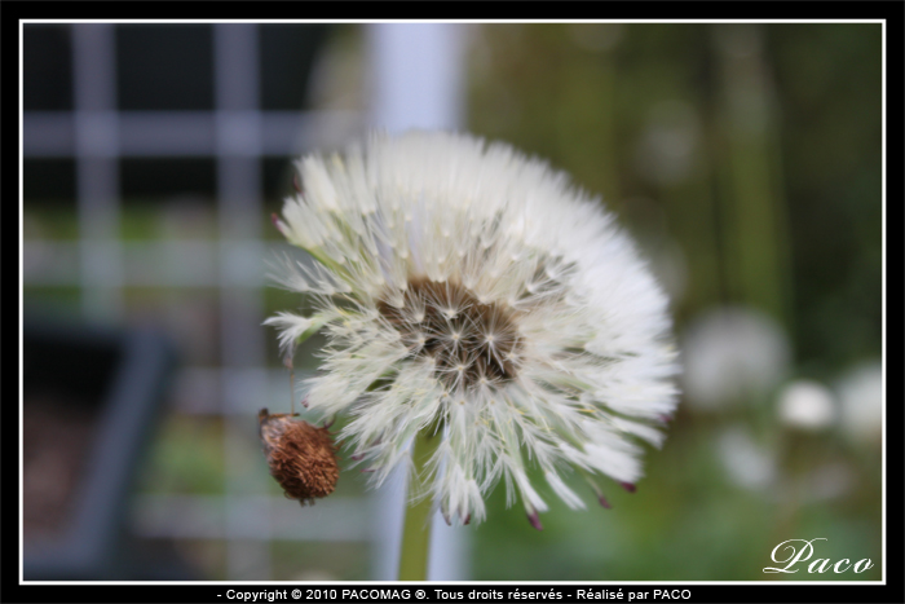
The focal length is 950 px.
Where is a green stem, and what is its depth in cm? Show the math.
Position in the image: (419, 510)
Endpoints: (411, 580), (428, 426)
Size in the image = √((428 - 411)² + (580 - 426)²) = 155 px
Physical size ≈ 1.5 cm
Distance = focal length · physical size / size in the image = 950 · 1.5 / 155 = 9.2 cm
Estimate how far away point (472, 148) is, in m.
0.096
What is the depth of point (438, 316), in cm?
9.5
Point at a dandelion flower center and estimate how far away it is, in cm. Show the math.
Position in the image: (455, 333)
Endpoints: (385, 295), (517, 369)
Size in the image = √((517 - 385)² + (369 - 295)²) = 151 px
Physical size ≈ 1.5 cm
Distance = focal length · physical size / size in the image = 950 · 1.5 / 151 = 9.4 cm
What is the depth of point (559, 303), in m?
0.097
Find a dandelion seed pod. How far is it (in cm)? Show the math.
Position in the image: (476, 318)
Endpoints: (298, 167), (639, 454)
Size in the image = √((639 - 298)² + (454 - 167)²) = 446 px
Physical size ≈ 4.4 cm
Distance = focal length · physical size / size in the image = 950 · 4.4 / 446 = 9.4 cm
